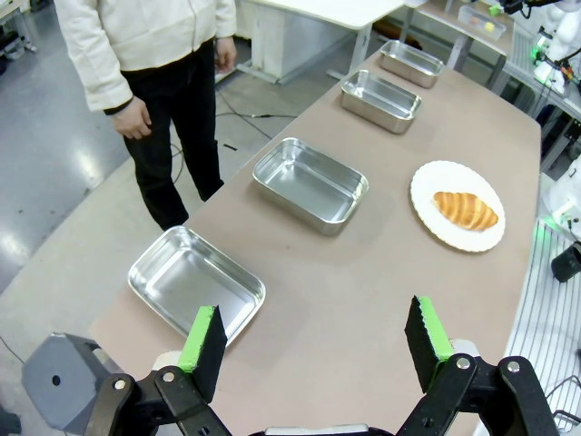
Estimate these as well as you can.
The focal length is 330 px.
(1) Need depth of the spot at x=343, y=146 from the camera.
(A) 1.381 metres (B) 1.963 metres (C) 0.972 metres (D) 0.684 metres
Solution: D
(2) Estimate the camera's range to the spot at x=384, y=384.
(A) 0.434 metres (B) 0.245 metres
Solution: A
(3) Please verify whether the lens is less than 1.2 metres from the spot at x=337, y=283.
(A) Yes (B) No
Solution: A
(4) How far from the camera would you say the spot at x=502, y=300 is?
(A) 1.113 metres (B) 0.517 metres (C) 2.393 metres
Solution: B
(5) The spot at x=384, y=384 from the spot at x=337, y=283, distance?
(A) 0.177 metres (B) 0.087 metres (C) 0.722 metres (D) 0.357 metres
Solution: A
